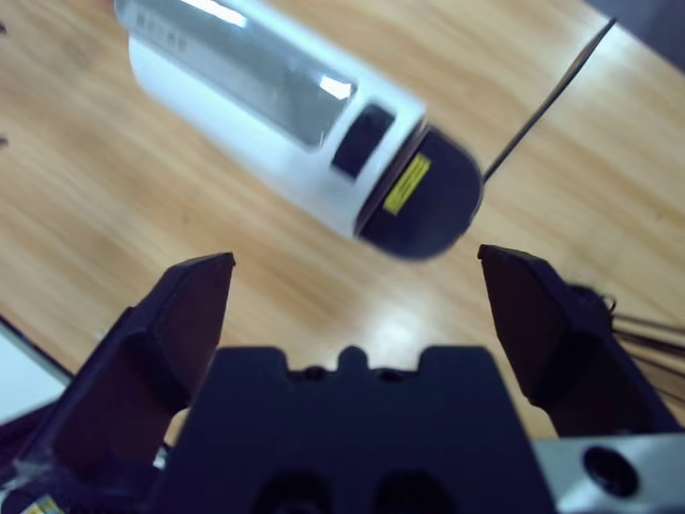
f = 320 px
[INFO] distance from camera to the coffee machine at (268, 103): 19.7cm
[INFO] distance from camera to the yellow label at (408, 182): 24.2cm
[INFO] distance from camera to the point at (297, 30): 20.5cm
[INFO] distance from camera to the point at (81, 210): 42.9cm
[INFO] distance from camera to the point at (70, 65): 42.3cm
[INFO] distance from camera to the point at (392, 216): 24.4cm
